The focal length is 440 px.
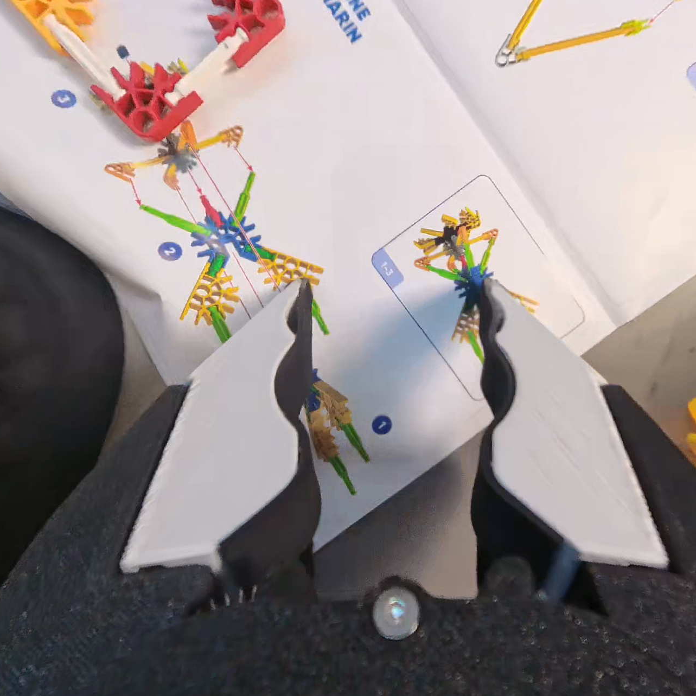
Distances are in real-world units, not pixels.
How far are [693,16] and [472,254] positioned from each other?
118 mm

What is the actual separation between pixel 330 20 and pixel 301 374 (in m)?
0.125

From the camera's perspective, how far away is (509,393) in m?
0.090

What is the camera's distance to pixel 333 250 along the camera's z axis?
152 millimetres

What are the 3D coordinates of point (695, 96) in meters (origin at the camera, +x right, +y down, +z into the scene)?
(0.126, -0.092, 0.139)

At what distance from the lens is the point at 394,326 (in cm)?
15.3

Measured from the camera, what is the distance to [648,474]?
68 millimetres

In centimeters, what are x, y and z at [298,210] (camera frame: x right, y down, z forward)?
(-1.6, -4.8, 15.2)

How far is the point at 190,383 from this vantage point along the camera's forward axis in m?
0.101

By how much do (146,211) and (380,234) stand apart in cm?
7.9

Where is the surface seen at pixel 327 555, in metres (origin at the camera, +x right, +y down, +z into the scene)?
(-0.006, 0.073, 0.162)

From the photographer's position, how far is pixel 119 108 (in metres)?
0.149

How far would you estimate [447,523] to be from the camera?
159mm

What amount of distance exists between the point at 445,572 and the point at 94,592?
0.129m

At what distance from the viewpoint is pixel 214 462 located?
0.260 ft

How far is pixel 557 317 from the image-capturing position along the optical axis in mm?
149
